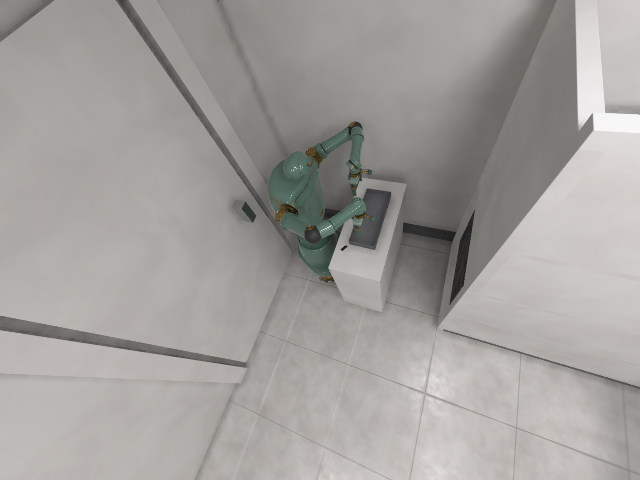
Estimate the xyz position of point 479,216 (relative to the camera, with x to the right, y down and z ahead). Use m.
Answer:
(0.871, -0.128, 1.527)

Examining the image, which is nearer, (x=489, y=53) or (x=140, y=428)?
(x=489, y=53)

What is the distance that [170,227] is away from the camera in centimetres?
143.4

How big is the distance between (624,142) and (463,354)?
2.04 meters

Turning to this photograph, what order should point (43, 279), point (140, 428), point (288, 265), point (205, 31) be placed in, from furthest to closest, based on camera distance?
point (288, 265)
point (140, 428)
point (205, 31)
point (43, 279)

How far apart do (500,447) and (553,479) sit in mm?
305

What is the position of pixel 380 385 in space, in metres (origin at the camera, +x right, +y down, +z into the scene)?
(0.477, 1.147, 2.205)

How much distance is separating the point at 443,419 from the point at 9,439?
233.4 cm

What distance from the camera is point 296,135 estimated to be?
7.043ft

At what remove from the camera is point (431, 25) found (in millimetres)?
1232

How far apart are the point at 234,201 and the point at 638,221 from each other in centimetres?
178.5

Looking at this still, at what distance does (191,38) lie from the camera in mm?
1365

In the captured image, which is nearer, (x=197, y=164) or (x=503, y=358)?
(x=197, y=164)

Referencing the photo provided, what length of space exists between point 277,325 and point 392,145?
6.014 feet

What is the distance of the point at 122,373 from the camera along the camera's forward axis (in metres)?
1.34

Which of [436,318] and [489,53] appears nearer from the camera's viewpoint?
[489,53]

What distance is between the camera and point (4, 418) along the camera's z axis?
100.0 centimetres

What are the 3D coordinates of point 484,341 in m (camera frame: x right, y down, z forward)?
(1.267, 0.782, 2.154)

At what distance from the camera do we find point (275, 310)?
8.788 ft

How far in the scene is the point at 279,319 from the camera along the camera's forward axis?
8.624 feet

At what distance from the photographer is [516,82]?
51.77 inches

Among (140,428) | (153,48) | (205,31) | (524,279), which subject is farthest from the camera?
(140,428)

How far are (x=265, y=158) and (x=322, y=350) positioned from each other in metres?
1.67
